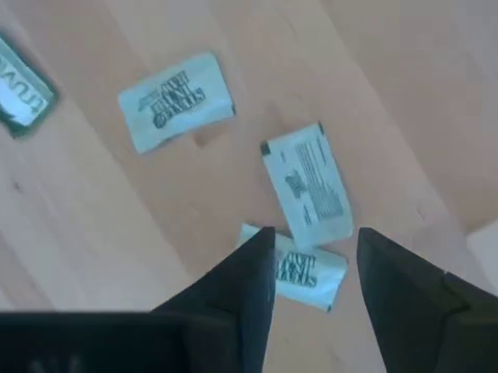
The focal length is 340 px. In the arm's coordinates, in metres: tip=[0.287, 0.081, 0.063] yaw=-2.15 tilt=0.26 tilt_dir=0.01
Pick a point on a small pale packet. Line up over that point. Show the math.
Small pale packet: pixel (181, 99)
Spot straight below the gripper: (324, 202)
Offset right in the image ≈ -0.076 m
Offset up in the image ≈ 0.053 m
Image right, in the arm's axes = (cos(yaw), sin(yaw)) = (cos(-2.15), sin(-2.15)) = (-0.547, -0.837)
Image up, in the arm's axes = (-sin(yaw), cos(yaw)) = (0.837, -0.547)
Move = offset right × image right + offset up × image up = -0.076 × (-0.547, -0.837) + 0.053 × (0.837, -0.547) = (0.086, 0.035) m
New position = tip + move = (0.287, 0.081) + (0.086, 0.035) = (0.373, 0.116) m
Distance to move = √(0.086² + 0.035²) = 0.093 m
Lined up already (within 0.02 m)? 0.093 ≥ 0.02, so no
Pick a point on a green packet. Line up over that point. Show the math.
Green packet: pixel (3, 81)
Spot straight below the gripper: (324, 202)
Offset right in the image ≈ -0.183 m
Offset up in the image ≈ 0.064 m
Image right, in the arm's axes = (cos(yaw), sin(yaw)) = (cos(-2.15), sin(-2.15)) = (-0.547, -0.837)
Image up, in the arm's axes = (-sin(yaw), cos(yaw)) = (0.837, -0.547)
Move = offset right × image right + offset up × image up = -0.183 × (-0.547, -0.837) + 0.064 × (0.837, -0.547) = (0.154, 0.118) m
New position = tip + move = (0.287, 0.081) + (0.154, 0.118) = (0.441, 0.199) m
Distance to move = √(0.154² + 0.118²) = 0.194 m
Lined up already (within 0.02 m)? 0.194 ≥ 0.02, so no
